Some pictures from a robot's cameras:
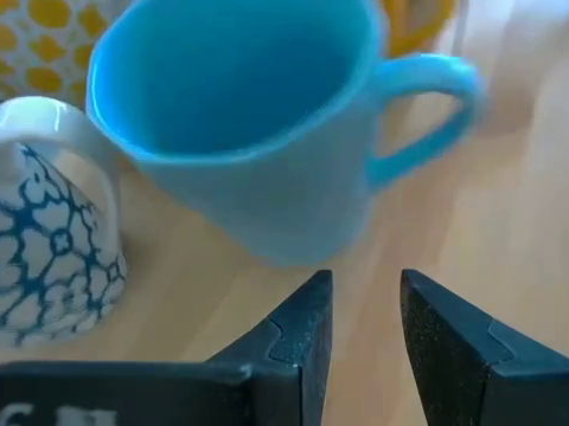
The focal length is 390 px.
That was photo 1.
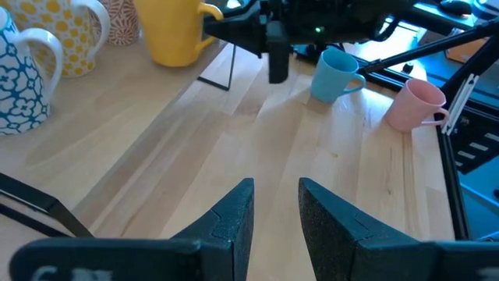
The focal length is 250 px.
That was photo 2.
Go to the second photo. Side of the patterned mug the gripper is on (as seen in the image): right
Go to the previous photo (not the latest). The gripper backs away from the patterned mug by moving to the right.
